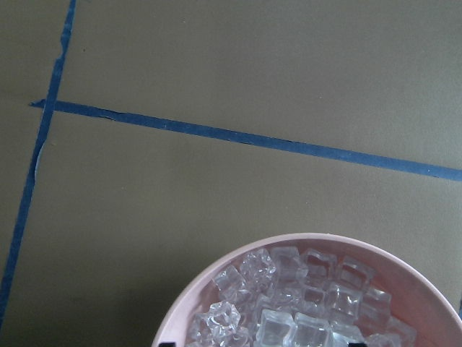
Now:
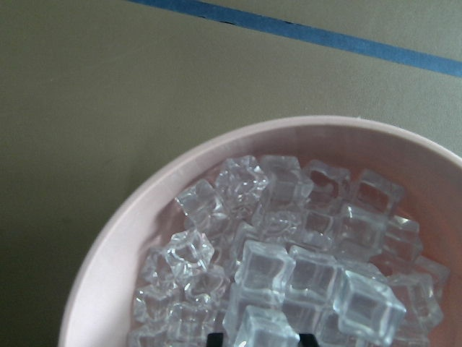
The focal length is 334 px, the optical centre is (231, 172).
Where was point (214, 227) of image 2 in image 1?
[240, 299]
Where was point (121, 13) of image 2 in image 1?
[171, 140]
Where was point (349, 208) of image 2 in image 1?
[336, 285]
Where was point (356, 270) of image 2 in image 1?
[343, 332]
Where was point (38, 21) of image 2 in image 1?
[114, 147]
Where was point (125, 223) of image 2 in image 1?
[183, 302]
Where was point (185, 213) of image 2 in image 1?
[219, 289]
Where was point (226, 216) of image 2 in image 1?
[248, 291]
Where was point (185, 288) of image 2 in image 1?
[221, 345]
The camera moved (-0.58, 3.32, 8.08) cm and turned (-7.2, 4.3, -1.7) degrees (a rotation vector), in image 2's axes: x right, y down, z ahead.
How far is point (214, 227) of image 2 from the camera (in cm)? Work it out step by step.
Match in image 1: (240, 299)
Lens distortion: small
With the camera's turn undone = (240, 299) rotated by (7.2, -4.3, 1.7) degrees = (212, 253)
Parallax in y = 253 - 227 = 26 px
Pixels from centre = 253 - 172 = 81 px
Depth = (focal length × move down - pixels from centre × move ahead) / parallax = (334 × 3.32 - 81 × 8.08) / 26 = (1108.88 - 654.48) / 26 = 454.4 / 26 = 17.5 cm
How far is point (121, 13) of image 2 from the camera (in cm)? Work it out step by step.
Match in image 1: (171, 140)
Lens distortion: small
With the camera's turn undone = (171, 140) rotated by (7.2, -4.3, 1.7) degrees = (145, 94)
Parallax in y = 94 - 13 = 81 px
Pixels from centre = 94 - 172 = -78 px
Depth = (focal length × move down - pixels from centre × move ahead) / parallax = (334 × 3.32 - (-78) × 8.08) / 81 = (1108.88 - (-630.24)) / 81 = 1739.12 / 81 = 21.5 cm
